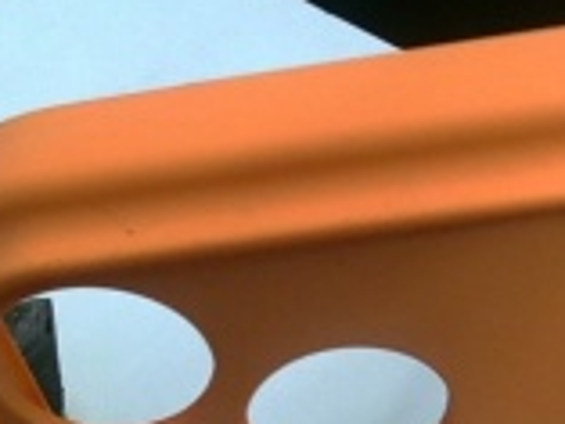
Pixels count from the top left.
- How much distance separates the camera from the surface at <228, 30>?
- 45.3 centimeters
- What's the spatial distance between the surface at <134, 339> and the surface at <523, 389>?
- 22.5 centimeters
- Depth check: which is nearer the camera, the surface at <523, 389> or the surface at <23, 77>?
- The surface at <523, 389>
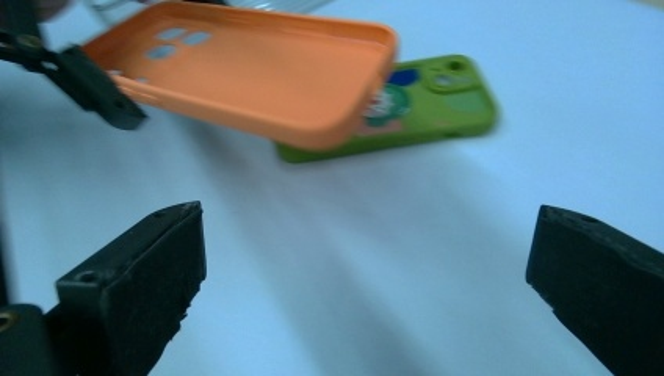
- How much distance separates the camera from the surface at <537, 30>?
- 28.3 centimeters
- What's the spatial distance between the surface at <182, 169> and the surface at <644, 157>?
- 29.8 centimeters
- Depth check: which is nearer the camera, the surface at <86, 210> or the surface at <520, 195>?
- The surface at <520, 195>
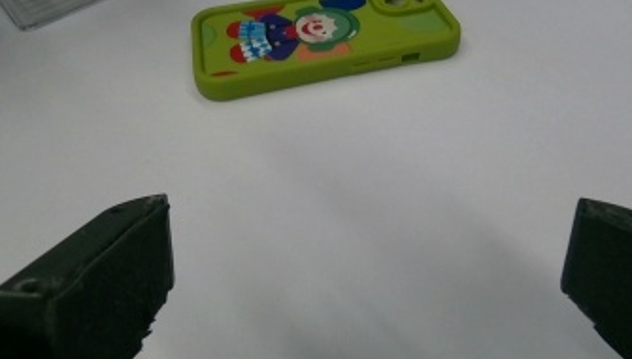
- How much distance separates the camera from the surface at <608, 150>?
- 18.3 centimeters
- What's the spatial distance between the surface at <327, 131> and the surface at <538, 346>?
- 12.6 centimeters
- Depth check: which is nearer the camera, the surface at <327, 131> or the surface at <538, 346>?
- The surface at <538, 346>
